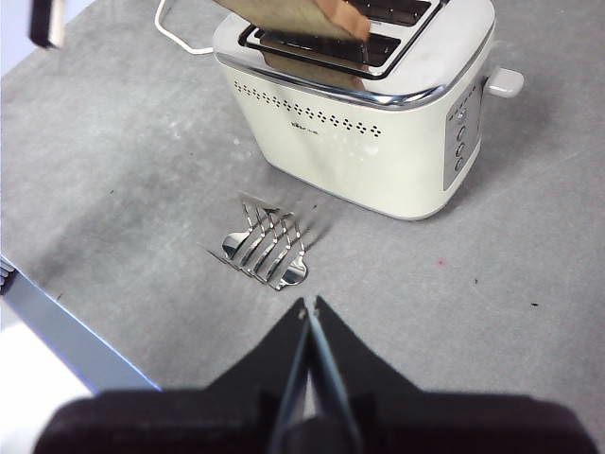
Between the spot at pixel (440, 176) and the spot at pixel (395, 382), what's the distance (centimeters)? 34.7 cm.
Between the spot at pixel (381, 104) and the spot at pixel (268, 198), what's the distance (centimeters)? 24.0 cm.
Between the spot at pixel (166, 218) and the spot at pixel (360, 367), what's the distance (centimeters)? 50.8 cm.
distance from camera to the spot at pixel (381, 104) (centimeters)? 32.6 cm.
